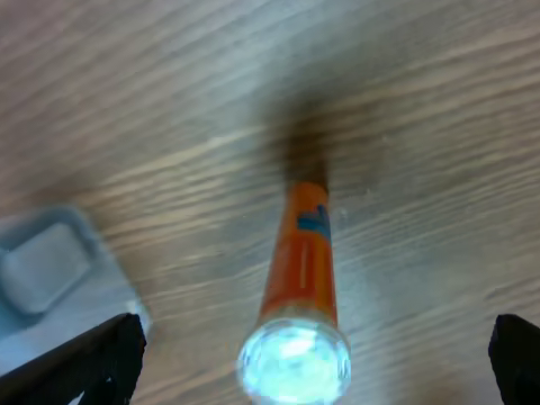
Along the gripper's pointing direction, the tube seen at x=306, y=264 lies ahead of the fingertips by 5 cm.
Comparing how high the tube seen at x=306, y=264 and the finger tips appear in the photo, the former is higher.
